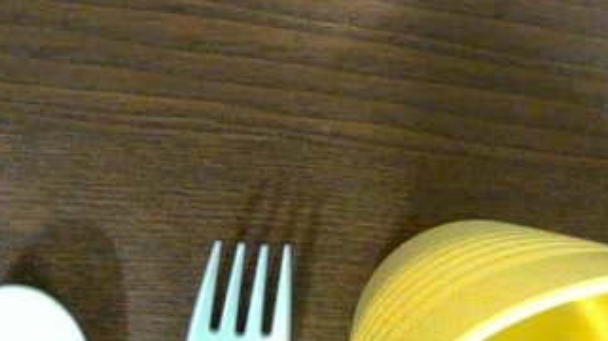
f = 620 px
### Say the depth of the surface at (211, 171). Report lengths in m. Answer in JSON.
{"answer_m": 0.151}

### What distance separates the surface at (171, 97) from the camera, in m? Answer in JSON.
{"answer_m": 0.149}

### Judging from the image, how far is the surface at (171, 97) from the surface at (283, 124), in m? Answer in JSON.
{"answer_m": 0.027}

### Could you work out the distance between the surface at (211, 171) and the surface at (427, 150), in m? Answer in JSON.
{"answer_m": 0.054}

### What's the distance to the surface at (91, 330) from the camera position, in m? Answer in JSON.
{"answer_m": 0.148}

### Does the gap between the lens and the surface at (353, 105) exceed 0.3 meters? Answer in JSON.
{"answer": false}

